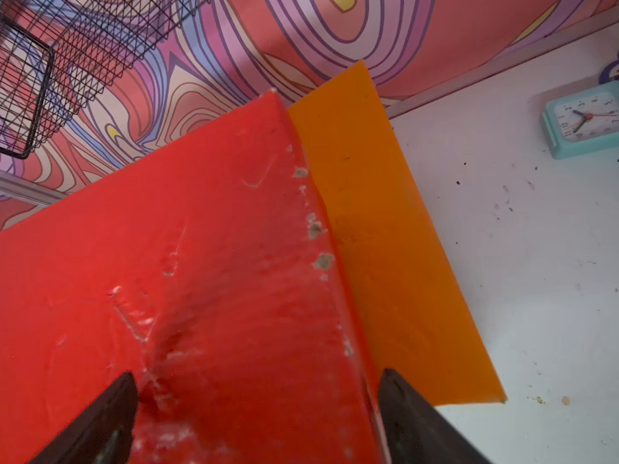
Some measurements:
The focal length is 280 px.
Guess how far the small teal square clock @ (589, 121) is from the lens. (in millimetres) 380
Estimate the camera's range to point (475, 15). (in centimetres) 39.9
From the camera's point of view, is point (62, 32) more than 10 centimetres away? yes
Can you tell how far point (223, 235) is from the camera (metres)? 0.118
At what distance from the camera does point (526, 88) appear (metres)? 0.439
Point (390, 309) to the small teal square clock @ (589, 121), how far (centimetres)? 35.1
